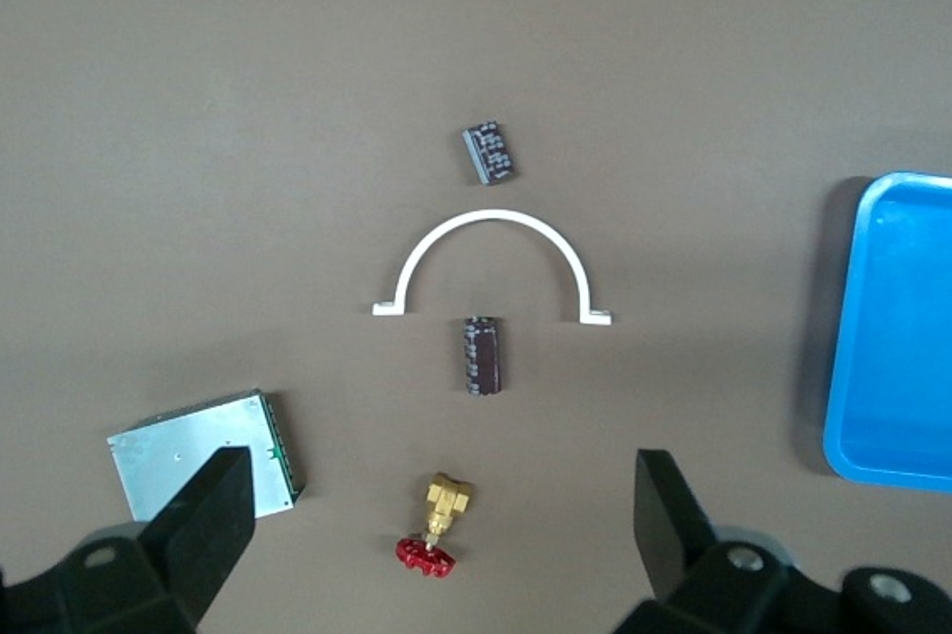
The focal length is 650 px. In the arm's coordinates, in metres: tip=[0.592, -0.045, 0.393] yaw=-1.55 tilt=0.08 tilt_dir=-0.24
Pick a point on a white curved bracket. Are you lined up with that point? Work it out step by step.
White curved bracket: at (388, 307)
Where the gripper would land: (464, 306)
Offset right in the picture ~ -0.064 m
Offset up in the picture ~ 0.003 m
Picture right, in the arm's axes = (cos(yaw), sin(yaw)) = (cos(-1.55), sin(-1.55)) = (0.021, -1.000)
Picture up, in the arm's axes = (-sin(yaw), cos(yaw)) = (1.000, 0.021)
Move = offset right * picture right + offset up * picture up = -0.064 * (0.021, -1.000) + 0.003 * (1.000, 0.021) = (0.002, 0.064) m
Goal = tip + move = (0.592, -0.045) + (0.002, 0.064) = (0.594, 0.019) m
Length of the move = sqrt(0.002**2 + 0.064**2) = 0.064 m
Lined up (within 0.02 m)? 0.064 >= 0.02, so no
